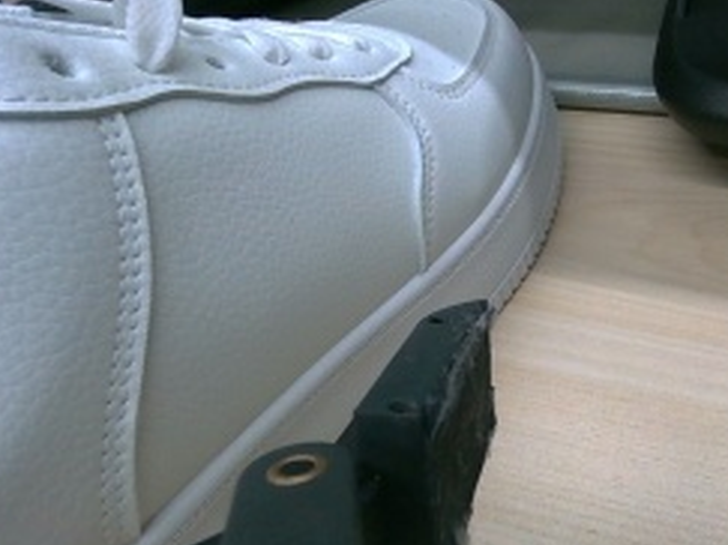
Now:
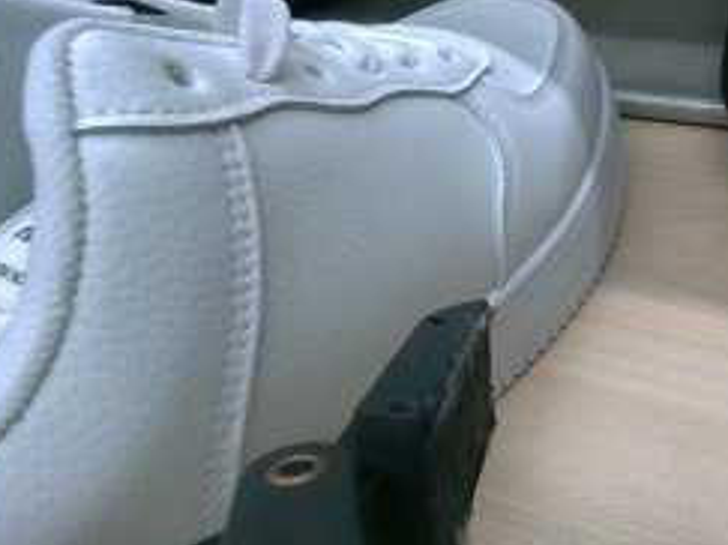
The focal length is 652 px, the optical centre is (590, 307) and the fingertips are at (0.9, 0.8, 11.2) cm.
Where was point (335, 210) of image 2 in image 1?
[234, 197]
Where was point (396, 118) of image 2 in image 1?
[304, 107]
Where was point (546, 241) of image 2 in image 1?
[472, 226]
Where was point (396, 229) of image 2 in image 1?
[303, 215]
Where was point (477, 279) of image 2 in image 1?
[396, 265]
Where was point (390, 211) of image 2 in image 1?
[296, 197]
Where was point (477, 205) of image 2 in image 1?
[394, 192]
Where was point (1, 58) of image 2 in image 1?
out of view
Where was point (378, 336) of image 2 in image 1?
[286, 320]
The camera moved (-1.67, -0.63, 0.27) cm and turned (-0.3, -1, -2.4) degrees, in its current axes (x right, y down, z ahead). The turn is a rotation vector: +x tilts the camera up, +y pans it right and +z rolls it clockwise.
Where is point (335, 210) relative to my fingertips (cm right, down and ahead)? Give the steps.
Match in image 1: (234, 197)
Lens distortion: small
With the camera's turn undone = (234, 197) rotated by (0.3, 1, 2.4) degrees = (253, 180)
Shift in x = 253 − 335 = -82 px
Pixels from centre = 253 − 590 = -337 px
Depth = (focal length × move right − pixels from centre × move ahead) ÷ shift = (652 × (-1.67) − (-337) × 0.27) ÷ (-82) = (-1088.84 − (-90.99)) ÷ (-82) = -997.85 ÷ (-82) = 12.2 cm
Right of the camera = (x − centre x) × depth ÷ focal length = (335 − 590) × 12.2 ÷ 652 = -4.8 cm
Down from the camera = (y − centre y) × depth ÷ focal length = (210 − 307) × 12.2 ÷ 652 = -1.8 cm
From the fingertips = (right, down, depth) − fingertips = (-4.8, -1.8, 12.2) − (0.9, 0.8, 11.2) = (-5.7, -2.6, 1.0) cm
Is that point where the fingertips would close? no
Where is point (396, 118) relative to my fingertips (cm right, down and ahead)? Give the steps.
Match in image 1: (304, 107)
Lens distortion: small
With the camera's turn undone = (304, 107) rotated by (0.3, 1, 2.4) degrees = (326, 93)
Shift in x = 326 − 396 = -70 px
Pixels from centre = 326 − 590 = -264 px
Depth = (focal length × move right − pixels from centre × move ahead) ÷ shift = (652 × (-1.67) − (-264) × 0.27) ÷ (-70) = (-1088.84 − (-71.28)) ÷ (-70) = -1017.56 ÷ (-70) = 14.5 cm
Right of the camera = (x − centre x) × depth ÷ focal length = (396 − 590) × 14.5 ÷ 652 = -4.3 cm
Down from the camera = (y − centre y) × depth ÷ focal length = (118 − 307) × 14.5 ÷ 652 = -4.2 cm
From the fingertips = (right, down, depth) − fingertips = (-4.3, -4.2, 14.5) − (0.9, 0.8, 11.2) = (-5.2, -5.0, 3.3) cm
Is that point where the fingertips would close? no
